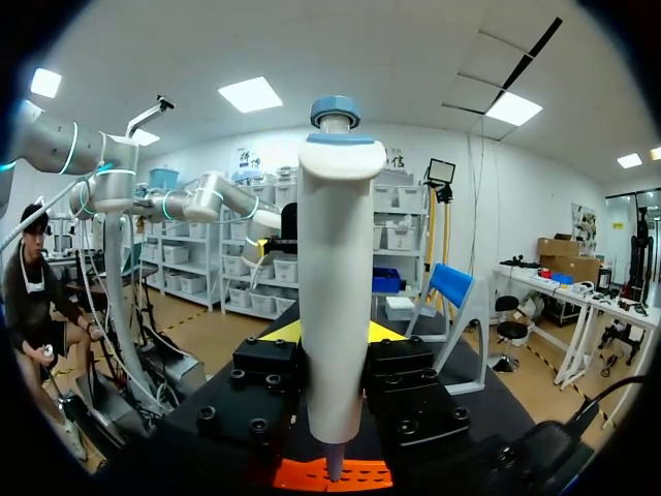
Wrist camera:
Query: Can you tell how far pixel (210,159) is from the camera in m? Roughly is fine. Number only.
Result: 3.0
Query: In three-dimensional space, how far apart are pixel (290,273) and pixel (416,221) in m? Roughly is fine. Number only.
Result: 1.5
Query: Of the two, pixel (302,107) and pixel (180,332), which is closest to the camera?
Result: pixel (180,332)
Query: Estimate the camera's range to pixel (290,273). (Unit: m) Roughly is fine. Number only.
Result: 2.3
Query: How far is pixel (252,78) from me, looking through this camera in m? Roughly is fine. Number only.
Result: 1.6
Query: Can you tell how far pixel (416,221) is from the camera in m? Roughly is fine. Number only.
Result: 2.4
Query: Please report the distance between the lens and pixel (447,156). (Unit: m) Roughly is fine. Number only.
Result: 2.5
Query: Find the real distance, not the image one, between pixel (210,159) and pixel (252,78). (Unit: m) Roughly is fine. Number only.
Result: 1.9
